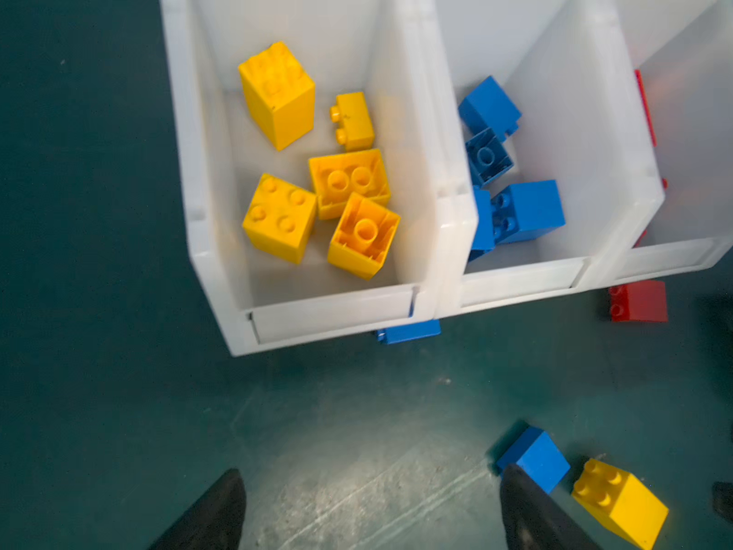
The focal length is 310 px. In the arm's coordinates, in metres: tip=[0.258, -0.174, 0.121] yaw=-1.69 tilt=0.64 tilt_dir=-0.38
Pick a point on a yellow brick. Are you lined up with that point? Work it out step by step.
Yellow brick: pixel (276, 83)
Spot straight below the gripper: (335, 404)
Gap right in the picture ≈ -0.042 m
Gap up in the picture ≈ 0.178 m
Picture right, in the arm's axes = (cos(yaw), sin(yaw)) = (cos(-1.69), sin(-1.69)) = (-0.119, -0.993)
Picture up, in the arm's axes = (-sin(yaw), cos(yaw)) = (0.993, -0.119)
Move = gap right × picture right + gap up × picture up = -0.042 × (-0.119, -0.993) + 0.178 × (0.993, -0.119) = (0.182, 0.021) m
Target = tip + move = (0.258, -0.174) + (0.182, 0.021) = (0.440, -0.153) m
Distance to move = √(0.182² + 0.021²) = 0.183 m
Lined up (within 0.02 m)? 0.183 ≥ 0.02, so no
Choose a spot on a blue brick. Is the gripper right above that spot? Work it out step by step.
Blue brick: pixel (533, 451)
Spot straight below the gripper: (335, 404)
Gap right in the picture ≈ 0.135 m
Gap up in the picture ≈ -0.031 m
Picture right, in the arm's axes = (cos(yaw), sin(yaw)) = (cos(-1.69), sin(-1.69)) = (-0.119, -0.993)
Picture up, in the arm's axes = (-sin(yaw), cos(yaw)) = (0.993, -0.119)
Move = gap right × picture right + gap up × picture up = 0.135 × (-0.119, -0.993) + (-0.031) × (0.993, -0.119) = (-0.047, -0.130) m
Target = tip + move = (0.258, -0.174) + (-0.047, -0.130) = (0.211, -0.304) m
Distance to move = √((-0.047)² + (-0.130)²) = 0.138 m
Lined up (within 0.02 m)? 0.138 ≥ 0.02, so no
